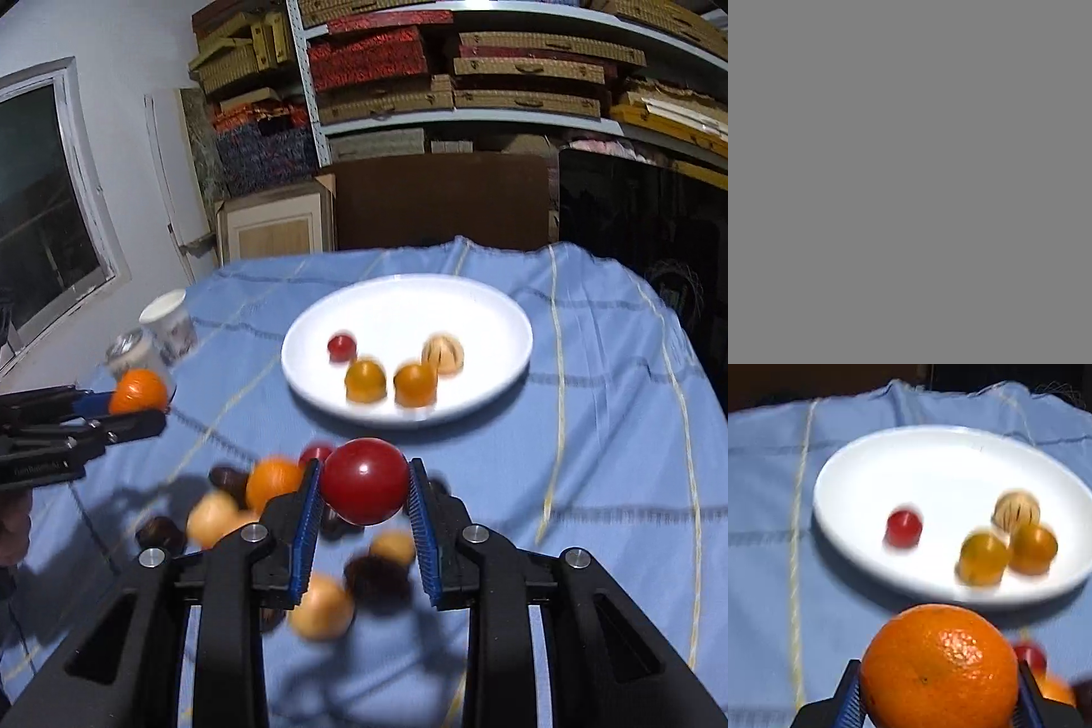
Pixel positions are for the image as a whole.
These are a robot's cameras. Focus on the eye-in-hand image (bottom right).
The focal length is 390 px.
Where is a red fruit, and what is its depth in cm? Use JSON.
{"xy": [903, 527], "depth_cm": 29.4}
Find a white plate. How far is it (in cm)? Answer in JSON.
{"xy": [879, 475], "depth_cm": 36.8}
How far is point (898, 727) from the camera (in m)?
0.10
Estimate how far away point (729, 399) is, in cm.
100.8
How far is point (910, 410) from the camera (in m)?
0.50
